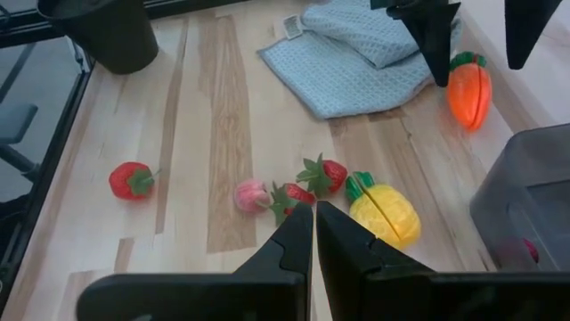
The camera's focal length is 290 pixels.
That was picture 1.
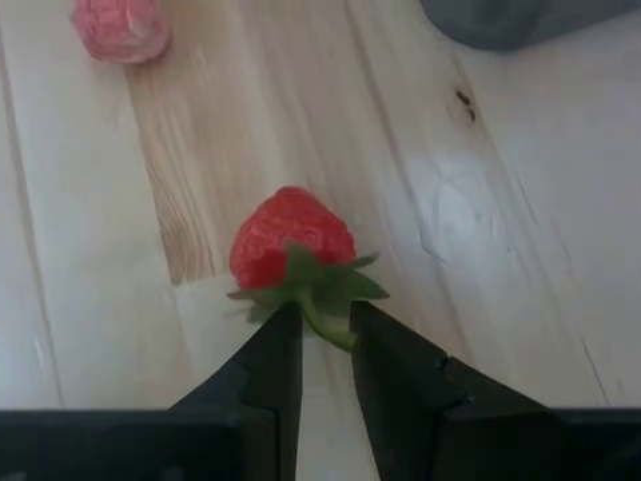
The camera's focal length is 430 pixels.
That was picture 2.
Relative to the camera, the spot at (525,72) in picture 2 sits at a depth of 136 mm.
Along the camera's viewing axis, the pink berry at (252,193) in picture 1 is 259 mm out.
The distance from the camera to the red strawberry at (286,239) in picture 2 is 110 mm.
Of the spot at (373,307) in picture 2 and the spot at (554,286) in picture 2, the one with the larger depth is the spot at (554,286) in picture 2.
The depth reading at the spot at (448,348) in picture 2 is 125 mm.
